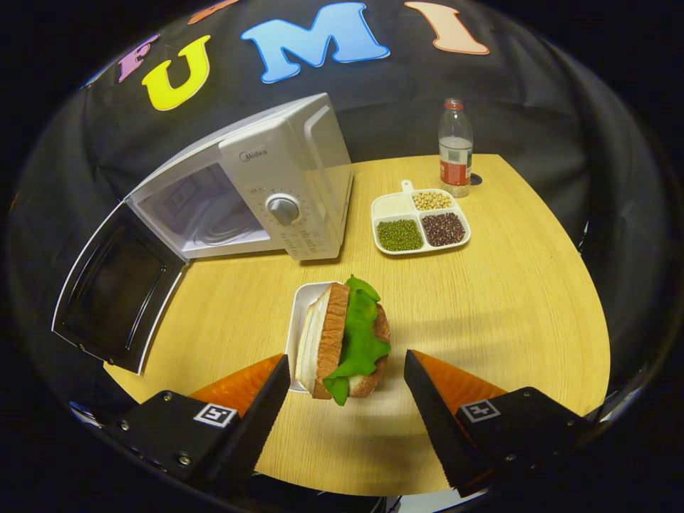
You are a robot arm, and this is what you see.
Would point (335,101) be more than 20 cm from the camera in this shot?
Yes.
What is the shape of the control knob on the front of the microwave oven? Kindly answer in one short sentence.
The control knob is round.
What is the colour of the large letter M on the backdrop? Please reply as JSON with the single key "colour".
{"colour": "blue"}
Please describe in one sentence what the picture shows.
The picture shows a gripper positioned over a sandwich on a table, with an open microwave oven, a divided tray of beans and a bottle further back.
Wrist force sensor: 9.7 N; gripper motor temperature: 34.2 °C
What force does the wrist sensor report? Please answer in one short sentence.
The wrist sensor reports a force of 9.7 N.
